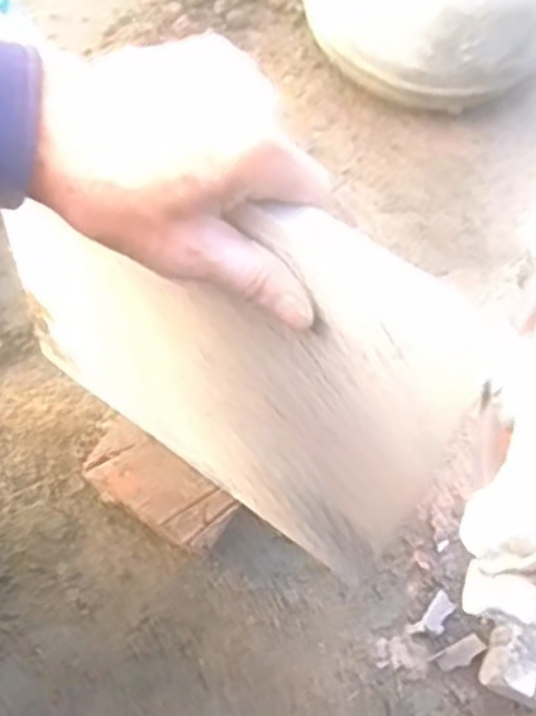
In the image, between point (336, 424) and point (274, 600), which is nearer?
point (336, 424)

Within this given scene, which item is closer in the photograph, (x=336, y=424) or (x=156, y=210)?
(x=156, y=210)

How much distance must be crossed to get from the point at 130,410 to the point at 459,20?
1.280 ft

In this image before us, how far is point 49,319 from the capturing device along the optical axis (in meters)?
0.604

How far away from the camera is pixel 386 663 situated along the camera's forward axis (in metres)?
0.647

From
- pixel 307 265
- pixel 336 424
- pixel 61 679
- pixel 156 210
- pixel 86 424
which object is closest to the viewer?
pixel 156 210

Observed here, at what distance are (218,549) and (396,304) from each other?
369 mm

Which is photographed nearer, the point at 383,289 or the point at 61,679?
the point at 383,289

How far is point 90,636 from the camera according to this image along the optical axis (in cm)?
63.1

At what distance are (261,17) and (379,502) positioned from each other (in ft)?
1.814

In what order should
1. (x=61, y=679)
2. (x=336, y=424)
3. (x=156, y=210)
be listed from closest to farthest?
(x=156, y=210), (x=336, y=424), (x=61, y=679)

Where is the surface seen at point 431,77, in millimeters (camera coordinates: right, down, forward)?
(134, -229, 769)

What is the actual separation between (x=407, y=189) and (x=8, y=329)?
0.379 meters

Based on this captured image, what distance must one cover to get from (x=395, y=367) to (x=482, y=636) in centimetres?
37.3

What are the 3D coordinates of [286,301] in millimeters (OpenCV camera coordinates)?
(7, -22, 376)

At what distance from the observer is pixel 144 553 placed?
65.7cm

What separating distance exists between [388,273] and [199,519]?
324 millimetres

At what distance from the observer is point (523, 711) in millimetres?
645

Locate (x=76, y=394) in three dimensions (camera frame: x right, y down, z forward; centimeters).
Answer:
(-16.0, 3.2, 69.4)

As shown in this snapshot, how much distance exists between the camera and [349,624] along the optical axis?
0.656 metres

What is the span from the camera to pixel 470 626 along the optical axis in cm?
66.0

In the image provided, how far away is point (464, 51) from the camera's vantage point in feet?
2.437

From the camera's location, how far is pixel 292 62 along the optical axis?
838 mm
